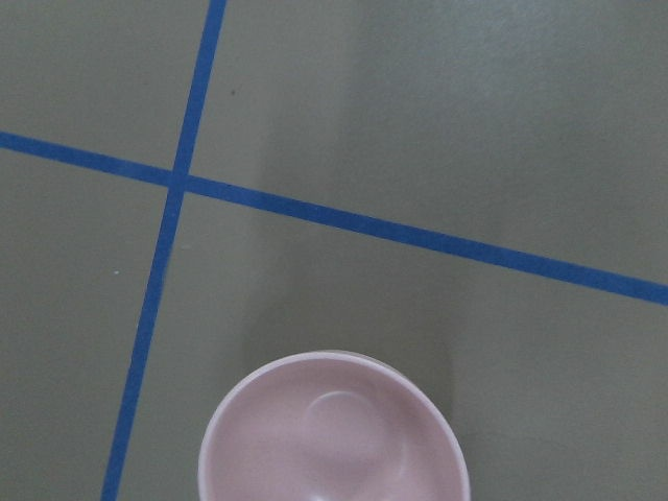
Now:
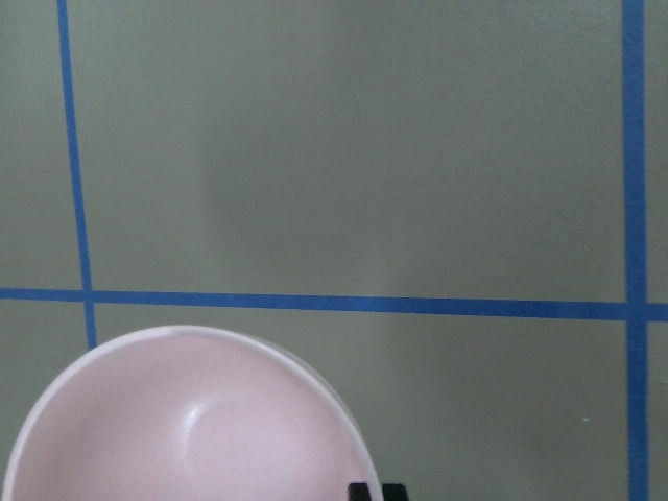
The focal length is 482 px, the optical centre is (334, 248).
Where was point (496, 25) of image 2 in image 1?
out of view
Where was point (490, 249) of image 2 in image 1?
[78, 98]
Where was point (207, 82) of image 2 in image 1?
out of view
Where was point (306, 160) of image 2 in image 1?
out of view
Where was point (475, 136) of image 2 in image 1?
out of view
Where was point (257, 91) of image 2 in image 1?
out of view
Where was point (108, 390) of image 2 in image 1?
out of view
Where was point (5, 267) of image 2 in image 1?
out of view
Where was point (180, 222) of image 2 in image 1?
out of view
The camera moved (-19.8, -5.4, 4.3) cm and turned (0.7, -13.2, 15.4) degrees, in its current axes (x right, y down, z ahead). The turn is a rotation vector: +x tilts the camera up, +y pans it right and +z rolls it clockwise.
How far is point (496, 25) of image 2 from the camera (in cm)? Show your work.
Same point in image 1: out of view, so can't triangulate
Depth ≈ 27.5 cm
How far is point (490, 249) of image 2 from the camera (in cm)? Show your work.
Same point in image 1: (78, 98)
Lens distortion: small
With the camera's turn undone = (78, 98) rotated by (-0.7, 13.2, -15.4) degrees = (180, 170)
Parallax in x = 180 - 490 = -310 px
Pixels from centre = 180 - 334 = -154 px
Depth = (focal length · move right - pixels from centre · move ahead) / parallax = (482 · (-19.8) - (-154) · 4.3) / (-310) = (-9543.6 - (-662.2)) / (-310) = -8881.4 / (-310) = 28.6 cm
